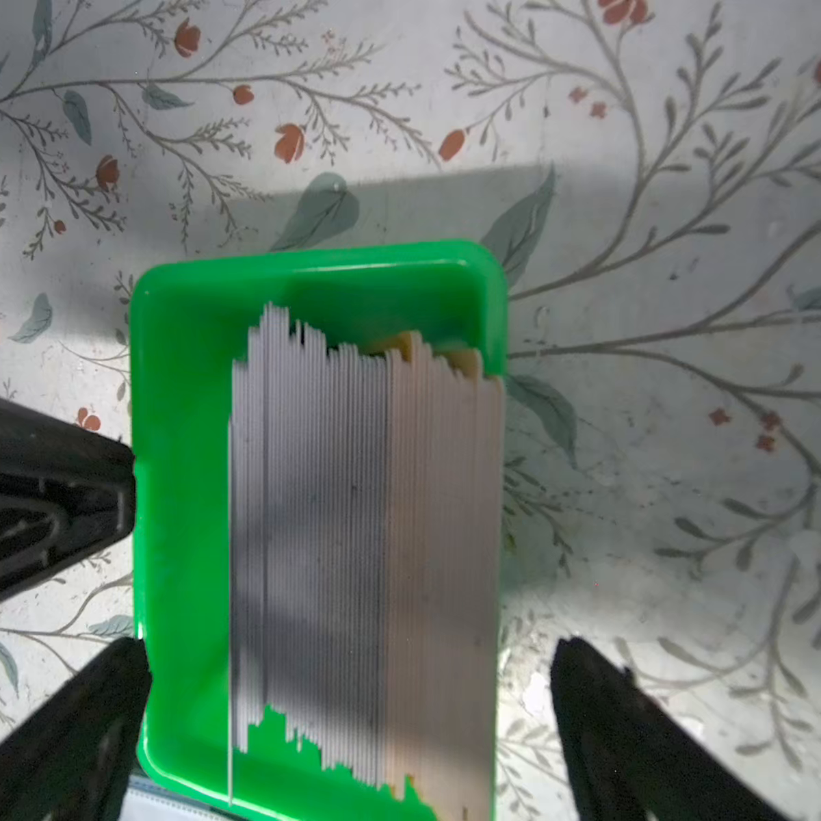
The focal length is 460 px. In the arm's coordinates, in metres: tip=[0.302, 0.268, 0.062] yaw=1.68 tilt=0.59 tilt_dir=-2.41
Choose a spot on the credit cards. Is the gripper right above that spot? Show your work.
Credit cards: at (356, 510)
Going straight down, the gripper lands at: (351, 657)
Gap right in the picture ≈ 0.001 m
Gap up in the picture ≈ 0.029 m
Picture right, in the arm's axes = (cos(yaw), sin(yaw)) = (cos(1.68), sin(1.68)) = (-0.109, 0.994)
Picture up, in the arm's axes = (-sin(yaw), cos(yaw)) = (-0.994, -0.109)
Move = gap right × picture right + gap up × picture up = 0.001 × (-0.109, 0.994) + 0.029 × (-0.994, -0.109) = (-0.029, -0.002) m
New position = tip + move = (0.302, 0.268) + (-0.029, -0.002) = (0.273, 0.266) m
Distance to move = √((-0.029)² + (-0.002)²) = 0.029 m
Lined up (within 0.02 m)? 0.029 ≥ 0.02, so no
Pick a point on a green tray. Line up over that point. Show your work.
Green tray: at (183, 498)
Going straight down, the gripper lands at: (351, 657)
Gap right in the picture ≈ -0.057 m
Gap up in the picture ≈ 0.025 m
Picture right, in the arm's axes = (cos(yaw), sin(yaw)) = (cos(1.68), sin(1.68)) = (-0.109, 0.994)
Picture up, in the arm's axes = (-sin(yaw), cos(yaw)) = (-0.994, -0.109)
Move = gap right × picture right + gap up × picture up = -0.057 × (-0.109, 0.994) + 0.025 × (-0.994, -0.109) = (-0.019, -0.059) m
New position = tip + move = (0.302, 0.268) + (-0.019, -0.059) = (0.283, 0.209) m
Distance to move = √((-0.019)² + (-0.059)²) = 0.062 m
Lined up to begin with (within 0.02 m)? 0.062 ≥ 0.02, so no
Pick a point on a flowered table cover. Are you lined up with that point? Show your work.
Flowered table cover: at (713, 284)
Going straight down, the gripper lands at: (351, 657)
Gap right in the picture ≈ 0.077 m
Gap up in the picture ≈ 0.077 m
Picture right, in the arm's axes = (cos(yaw), sin(yaw)) = (cos(1.68), sin(1.68)) = (-0.109, 0.994)
Picture up, in the arm's axes = (-sin(yaw), cos(yaw)) = (-0.994, -0.109)
Move = gap right × picture right + gap up × picture up = 0.077 × (-0.109, 0.994) + 0.077 × (-0.994, -0.109) = (-0.085, 0.068) m
New position = tip + move = (0.302, 0.268) + (-0.085, 0.068) = (0.217, 0.336) m
Distance to move = √((-0.085)² + 0.068²) = 0.109 m
Lined up (within 0.02 m)? 0.109 ≥ 0.02, so no
